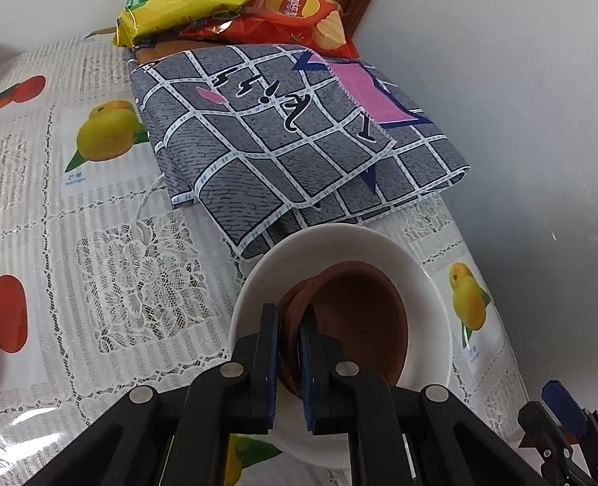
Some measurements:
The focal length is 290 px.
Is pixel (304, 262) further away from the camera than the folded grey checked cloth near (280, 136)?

No.

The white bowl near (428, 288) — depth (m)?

It's roughly 0.16 meters from the lens.

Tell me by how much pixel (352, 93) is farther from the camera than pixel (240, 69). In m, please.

By about 0.04 meters.

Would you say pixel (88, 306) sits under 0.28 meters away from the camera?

Yes.

